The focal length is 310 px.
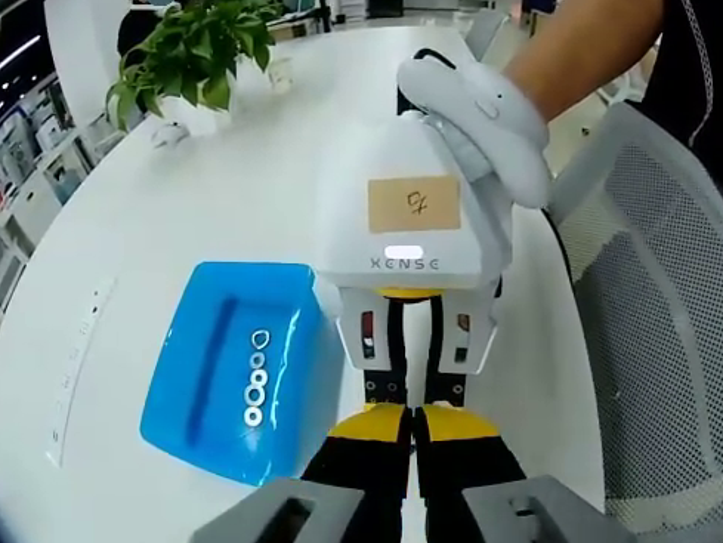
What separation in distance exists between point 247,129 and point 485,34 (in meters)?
0.838

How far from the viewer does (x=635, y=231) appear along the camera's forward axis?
225 mm

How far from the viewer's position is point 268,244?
341 mm

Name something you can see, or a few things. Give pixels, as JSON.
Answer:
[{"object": "mesh chair", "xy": [671, 293]}]

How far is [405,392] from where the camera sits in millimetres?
169

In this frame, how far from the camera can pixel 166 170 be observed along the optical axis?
0.523 m

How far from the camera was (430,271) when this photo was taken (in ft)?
0.269

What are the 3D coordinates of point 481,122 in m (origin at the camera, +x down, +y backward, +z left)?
(-0.040, -0.072, -0.031)

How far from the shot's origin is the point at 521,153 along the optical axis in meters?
0.071

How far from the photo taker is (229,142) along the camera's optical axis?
53.4 centimetres

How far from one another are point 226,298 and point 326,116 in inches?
15.99

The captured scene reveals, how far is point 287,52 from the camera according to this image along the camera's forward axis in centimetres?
107.3

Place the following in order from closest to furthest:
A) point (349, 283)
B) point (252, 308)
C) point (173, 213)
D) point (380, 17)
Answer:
point (349, 283)
point (252, 308)
point (173, 213)
point (380, 17)

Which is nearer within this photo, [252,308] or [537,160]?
[537,160]

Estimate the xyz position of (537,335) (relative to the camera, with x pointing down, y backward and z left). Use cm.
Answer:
(5.5, -23.0, -14.7)

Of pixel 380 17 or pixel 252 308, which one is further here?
pixel 380 17

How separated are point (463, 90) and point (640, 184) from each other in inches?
11.37

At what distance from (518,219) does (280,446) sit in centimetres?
31.7
